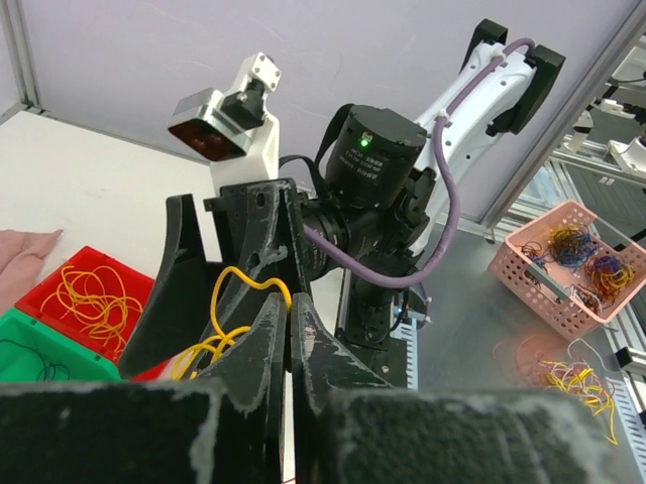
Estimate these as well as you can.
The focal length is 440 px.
The camera sees the pink basket at (566, 266) at a depth of 935 millimeters.
The point at (544, 199) appears at a camera distance of 1127 millimeters.
When the point at (486, 314) and the point at (302, 229) are compared by camera distance, the farther is the point at (486, 314).
The point at (364, 18) sits 731 millimeters from the camera.
Measured from the camera, the point at (455, 253) is 887 millimeters away.
The camera's distance to the point at (603, 375) is greater than its distance to the point at (351, 223) by 449 millimeters.
